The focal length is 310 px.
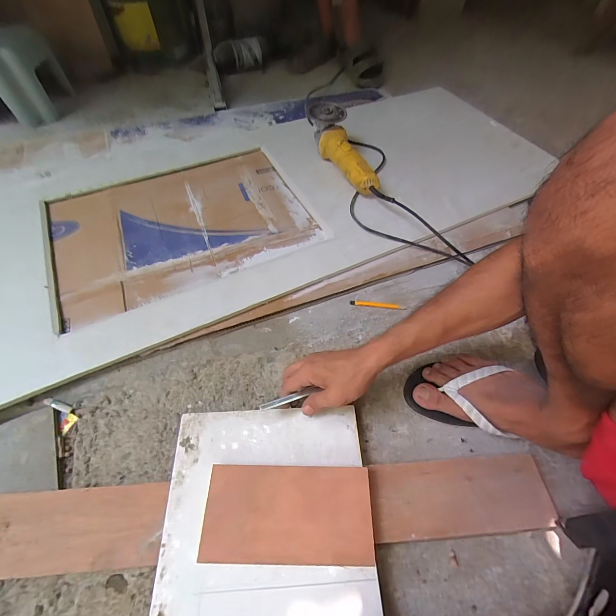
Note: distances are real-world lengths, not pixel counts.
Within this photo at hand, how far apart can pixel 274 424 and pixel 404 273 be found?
1.293 feet

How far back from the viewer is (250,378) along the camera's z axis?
1.731ft

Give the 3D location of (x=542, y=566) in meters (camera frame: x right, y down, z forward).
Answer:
(0.295, 0.326, 0.397)

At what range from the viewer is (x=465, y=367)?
49.3cm

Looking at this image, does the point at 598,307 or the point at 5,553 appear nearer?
the point at 598,307

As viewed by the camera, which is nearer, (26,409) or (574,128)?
(26,409)

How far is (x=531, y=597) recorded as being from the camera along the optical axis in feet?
1.25

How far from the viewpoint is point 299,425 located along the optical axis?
45.5cm

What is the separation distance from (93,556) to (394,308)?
1.837 ft

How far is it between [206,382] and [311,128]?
2.449 ft

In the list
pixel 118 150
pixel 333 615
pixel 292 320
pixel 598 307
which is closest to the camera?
pixel 598 307

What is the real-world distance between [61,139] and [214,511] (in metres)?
0.98

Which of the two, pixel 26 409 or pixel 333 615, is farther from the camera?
pixel 26 409

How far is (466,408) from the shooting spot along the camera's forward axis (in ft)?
1.46

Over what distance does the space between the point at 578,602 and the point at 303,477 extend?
0.35 metres

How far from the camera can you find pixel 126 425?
0.48 metres

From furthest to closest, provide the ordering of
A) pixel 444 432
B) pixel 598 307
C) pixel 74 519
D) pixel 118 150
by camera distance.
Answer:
pixel 118 150 → pixel 444 432 → pixel 74 519 → pixel 598 307

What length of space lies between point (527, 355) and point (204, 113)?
3.373 feet

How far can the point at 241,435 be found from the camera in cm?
44.3

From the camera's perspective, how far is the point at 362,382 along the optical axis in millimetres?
400

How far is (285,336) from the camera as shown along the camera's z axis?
57.0 centimetres

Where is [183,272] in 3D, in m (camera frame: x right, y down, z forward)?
(-0.243, -0.069, 0.616)

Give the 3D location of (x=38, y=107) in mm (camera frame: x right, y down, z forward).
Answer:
(-757, -563, 885)
